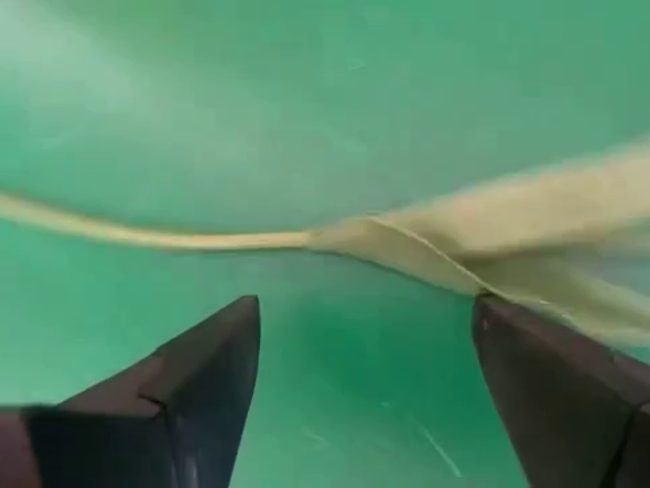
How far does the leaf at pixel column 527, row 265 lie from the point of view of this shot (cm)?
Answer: Looks like 11.8 cm.
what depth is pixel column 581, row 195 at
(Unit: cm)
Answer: The depth is 11.5 cm.
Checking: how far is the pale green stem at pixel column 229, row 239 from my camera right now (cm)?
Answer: The depth is 13.4 cm.
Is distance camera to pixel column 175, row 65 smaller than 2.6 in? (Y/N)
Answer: N
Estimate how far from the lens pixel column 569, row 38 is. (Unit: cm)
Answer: Looks like 12.1 cm.
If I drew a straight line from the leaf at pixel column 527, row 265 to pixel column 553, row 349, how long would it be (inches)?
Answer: Looks like 1.9 in.
